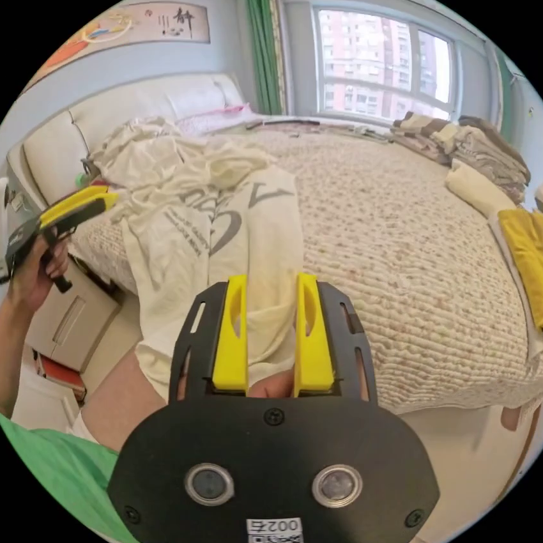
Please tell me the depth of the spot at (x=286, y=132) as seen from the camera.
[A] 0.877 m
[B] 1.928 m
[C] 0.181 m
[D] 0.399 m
[A]
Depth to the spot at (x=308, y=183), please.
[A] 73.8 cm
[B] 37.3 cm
[B]
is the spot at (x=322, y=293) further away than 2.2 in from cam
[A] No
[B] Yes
[B]
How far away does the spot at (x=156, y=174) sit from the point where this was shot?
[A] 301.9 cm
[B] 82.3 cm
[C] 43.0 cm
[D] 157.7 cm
[C]
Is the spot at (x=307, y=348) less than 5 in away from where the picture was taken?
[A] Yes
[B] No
[A]
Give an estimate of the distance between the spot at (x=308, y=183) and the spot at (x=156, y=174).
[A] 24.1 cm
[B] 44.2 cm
[B]
